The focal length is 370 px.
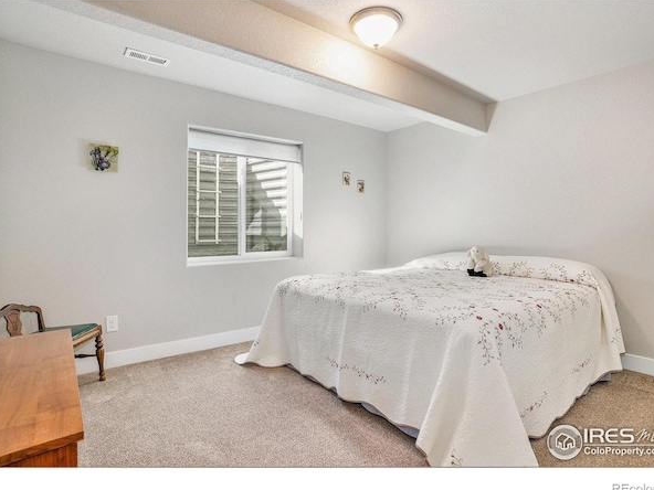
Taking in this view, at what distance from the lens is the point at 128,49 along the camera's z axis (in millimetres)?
2368

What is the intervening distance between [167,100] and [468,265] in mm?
2697

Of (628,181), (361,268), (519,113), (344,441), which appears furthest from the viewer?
(361,268)

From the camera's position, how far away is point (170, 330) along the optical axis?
2.95 metres

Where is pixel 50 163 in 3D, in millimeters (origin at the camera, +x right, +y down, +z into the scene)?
(-1824, -535, 2432)

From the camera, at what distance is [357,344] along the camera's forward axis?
2.03 metres

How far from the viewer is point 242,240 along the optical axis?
357 centimetres

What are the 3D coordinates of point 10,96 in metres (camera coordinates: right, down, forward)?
(-1.97, -0.93, 2.30)

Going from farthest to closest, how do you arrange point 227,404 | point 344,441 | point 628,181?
point 628,181 → point 227,404 → point 344,441

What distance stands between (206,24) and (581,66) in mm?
2535

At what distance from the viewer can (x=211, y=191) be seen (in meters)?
3.41

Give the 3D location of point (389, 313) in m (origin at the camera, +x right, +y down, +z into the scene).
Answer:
(0.32, 0.36, 1.88)

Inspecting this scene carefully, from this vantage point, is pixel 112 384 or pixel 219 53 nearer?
pixel 219 53

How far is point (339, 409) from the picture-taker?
6.70 feet

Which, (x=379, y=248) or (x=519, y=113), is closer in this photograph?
(x=519, y=113)

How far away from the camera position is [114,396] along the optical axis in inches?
87.4

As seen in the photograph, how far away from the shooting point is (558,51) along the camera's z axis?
2366mm

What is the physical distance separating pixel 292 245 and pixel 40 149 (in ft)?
7.15

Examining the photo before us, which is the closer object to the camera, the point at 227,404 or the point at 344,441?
the point at 344,441

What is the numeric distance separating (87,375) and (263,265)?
1.57m

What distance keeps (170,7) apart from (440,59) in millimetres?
1679

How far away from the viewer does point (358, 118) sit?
3885 mm

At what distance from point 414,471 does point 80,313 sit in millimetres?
2424
